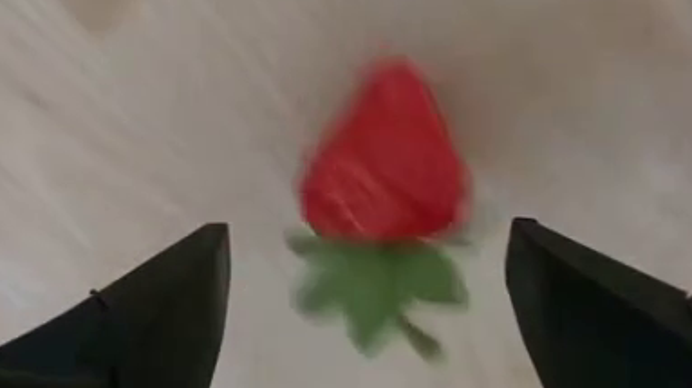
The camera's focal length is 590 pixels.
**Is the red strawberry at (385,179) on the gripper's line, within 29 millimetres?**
yes

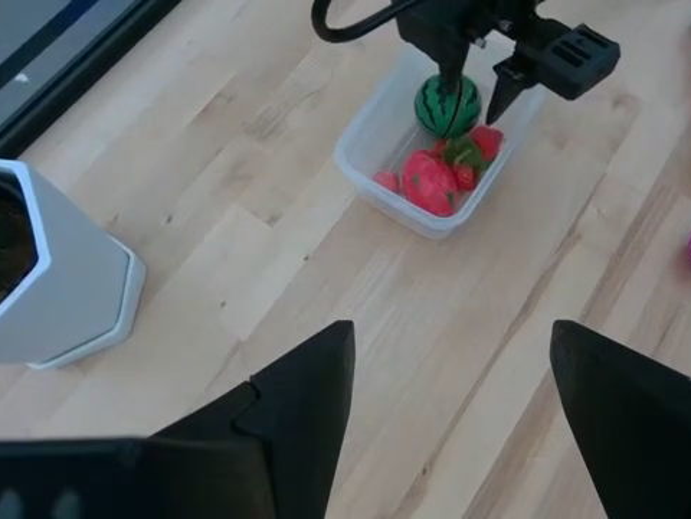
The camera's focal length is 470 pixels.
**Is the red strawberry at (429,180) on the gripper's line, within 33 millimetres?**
yes

